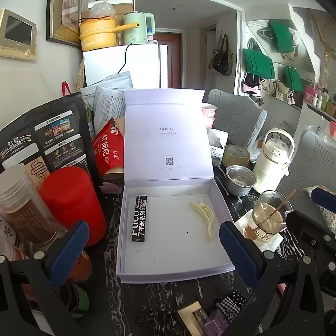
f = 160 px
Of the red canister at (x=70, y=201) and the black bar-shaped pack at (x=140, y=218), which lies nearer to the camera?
The nearer one is the red canister.
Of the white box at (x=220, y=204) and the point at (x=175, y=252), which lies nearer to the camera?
The nearer one is the point at (x=175, y=252).
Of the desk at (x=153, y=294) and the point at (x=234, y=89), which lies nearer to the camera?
The nearer one is the desk at (x=153, y=294).
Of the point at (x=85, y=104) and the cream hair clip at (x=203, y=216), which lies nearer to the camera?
The nearer one is the cream hair clip at (x=203, y=216).
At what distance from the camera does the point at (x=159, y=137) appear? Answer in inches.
Roughly 16.0 inches from the viewpoint.
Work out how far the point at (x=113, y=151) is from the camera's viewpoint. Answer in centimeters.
I'd estimate 38.6 centimeters.
